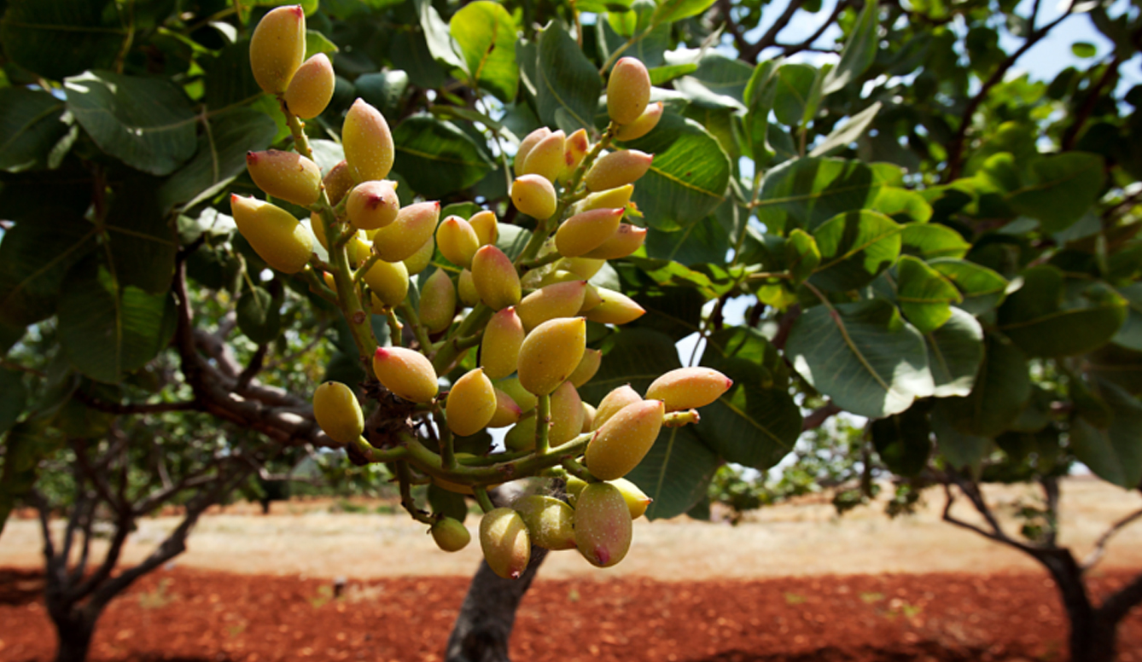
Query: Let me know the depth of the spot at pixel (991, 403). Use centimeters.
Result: approximately 51.2 centimeters
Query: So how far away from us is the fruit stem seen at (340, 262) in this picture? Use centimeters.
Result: approximately 21.7 centimeters
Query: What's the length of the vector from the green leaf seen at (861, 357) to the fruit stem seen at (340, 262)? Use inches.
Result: approximately 10.1 inches
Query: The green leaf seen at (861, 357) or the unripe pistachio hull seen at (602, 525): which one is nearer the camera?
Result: the unripe pistachio hull
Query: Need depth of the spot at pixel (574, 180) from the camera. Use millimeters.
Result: approximately 257 millimeters
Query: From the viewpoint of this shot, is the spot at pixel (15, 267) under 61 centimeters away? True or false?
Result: true
